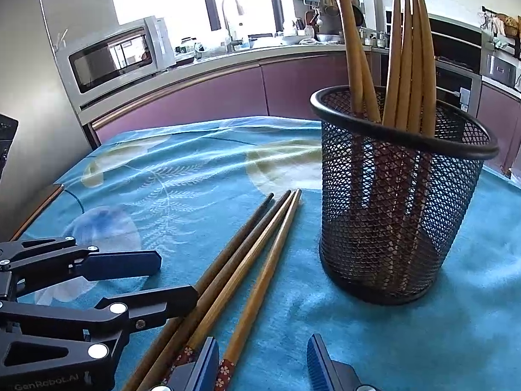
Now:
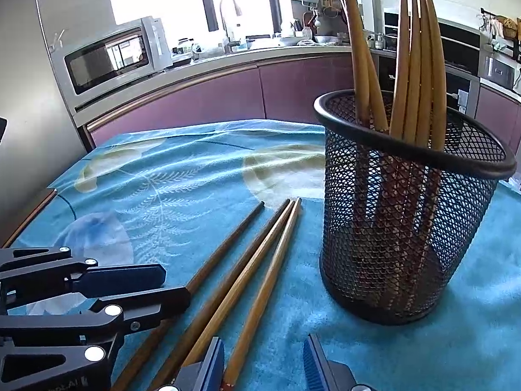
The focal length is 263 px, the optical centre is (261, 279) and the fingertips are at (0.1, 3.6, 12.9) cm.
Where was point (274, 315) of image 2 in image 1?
[275, 297]
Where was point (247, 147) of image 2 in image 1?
[250, 142]
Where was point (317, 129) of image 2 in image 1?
[317, 125]
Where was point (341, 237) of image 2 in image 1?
[338, 221]
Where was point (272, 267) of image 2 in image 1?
[272, 253]
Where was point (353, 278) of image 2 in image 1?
[350, 260]
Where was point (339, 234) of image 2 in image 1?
[336, 221]
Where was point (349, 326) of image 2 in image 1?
[347, 306]
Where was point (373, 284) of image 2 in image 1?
[369, 265]
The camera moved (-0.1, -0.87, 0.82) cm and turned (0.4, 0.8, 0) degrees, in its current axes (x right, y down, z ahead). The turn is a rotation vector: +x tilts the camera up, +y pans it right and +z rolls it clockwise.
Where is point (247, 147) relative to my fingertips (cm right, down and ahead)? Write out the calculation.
Match in image 1: (250, 142)
Lens distortion: too large to triangulate
Estimated depth ~ 27.6 cm
Right of the camera ~ -1.6 cm
Down from the camera ~ -15.2 cm
From the fingertips = (right, down, depth) - fingertips = (-1.6, -15.2, 27.6) - (0.1, 3.6, 12.9) = (-1.7, -18.8, 14.7) cm
Is that point where the fingertips would close? no
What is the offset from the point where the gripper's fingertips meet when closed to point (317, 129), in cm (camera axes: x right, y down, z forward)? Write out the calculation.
Match in image 1: (317, 125)
Lens distortion: too large to triangulate
Estimated depth ~ 27.2 cm
Right of the camera ~ 6.7 cm
Down from the camera ~ -17.8 cm
From the fingertips = (right, down, depth) - fingertips = (6.7, -17.8, 27.2) - (0.1, 3.6, 12.9) = (6.6, -21.4, 14.3) cm
Is that point where the fingertips would close? no
